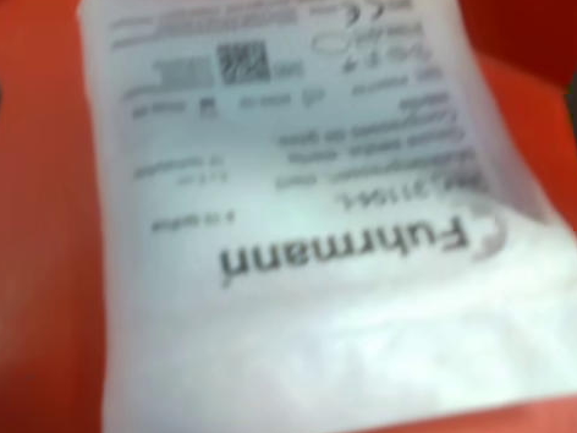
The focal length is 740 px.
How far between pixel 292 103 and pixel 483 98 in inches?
1.24

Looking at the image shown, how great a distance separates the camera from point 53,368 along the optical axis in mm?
125

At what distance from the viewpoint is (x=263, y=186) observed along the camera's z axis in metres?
0.112

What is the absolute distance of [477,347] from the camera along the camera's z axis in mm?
101

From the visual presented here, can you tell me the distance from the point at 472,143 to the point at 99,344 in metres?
0.070

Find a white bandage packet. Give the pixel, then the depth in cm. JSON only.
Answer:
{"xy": [334, 236], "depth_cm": 10.9}

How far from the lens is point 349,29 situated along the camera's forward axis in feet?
0.429

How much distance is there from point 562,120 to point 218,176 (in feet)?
0.255

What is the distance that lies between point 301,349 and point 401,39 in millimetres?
60

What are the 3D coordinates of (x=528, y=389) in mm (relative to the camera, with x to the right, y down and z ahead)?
(31, 22, 99)

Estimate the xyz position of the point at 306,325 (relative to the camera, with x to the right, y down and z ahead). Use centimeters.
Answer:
(0.2, 1.5, 10.1)

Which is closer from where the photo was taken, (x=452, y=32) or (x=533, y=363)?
(x=533, y=363)

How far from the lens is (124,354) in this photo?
0.100 m

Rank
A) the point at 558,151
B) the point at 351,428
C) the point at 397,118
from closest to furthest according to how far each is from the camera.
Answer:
the point at 351,428, the point at 397,118, the point at 558,151

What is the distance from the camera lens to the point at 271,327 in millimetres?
101

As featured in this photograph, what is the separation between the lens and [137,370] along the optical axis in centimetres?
9.8

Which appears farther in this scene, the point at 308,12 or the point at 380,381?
the point at 308,12

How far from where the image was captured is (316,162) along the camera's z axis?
0.115 metres
